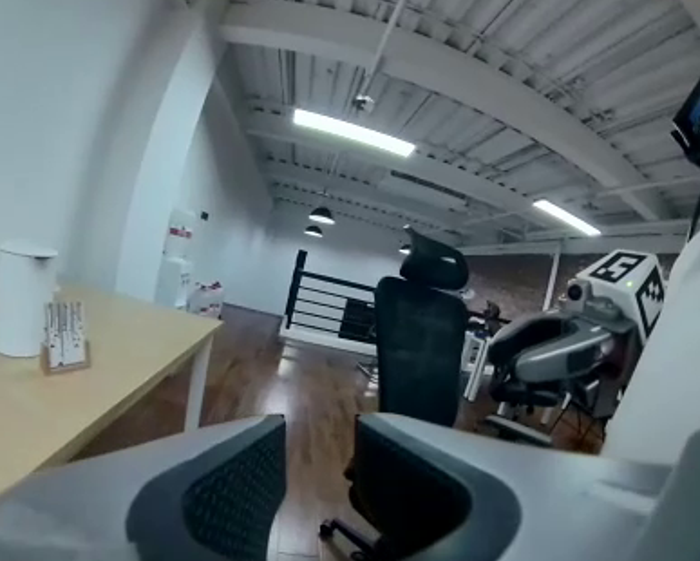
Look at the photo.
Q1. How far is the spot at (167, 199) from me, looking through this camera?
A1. 1.50 metres.

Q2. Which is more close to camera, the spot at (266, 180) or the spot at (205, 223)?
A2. The spot at (205, 223).

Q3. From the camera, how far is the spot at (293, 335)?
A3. 3.44 metres.

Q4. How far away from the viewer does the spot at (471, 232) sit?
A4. 4.41 metres.

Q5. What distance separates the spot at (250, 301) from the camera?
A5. 4.01 metres.

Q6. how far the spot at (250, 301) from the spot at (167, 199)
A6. 2.68 metres.

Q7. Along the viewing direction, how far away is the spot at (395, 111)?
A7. 2.56 metres.

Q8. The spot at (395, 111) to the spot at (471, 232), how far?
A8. 2.58 metres.

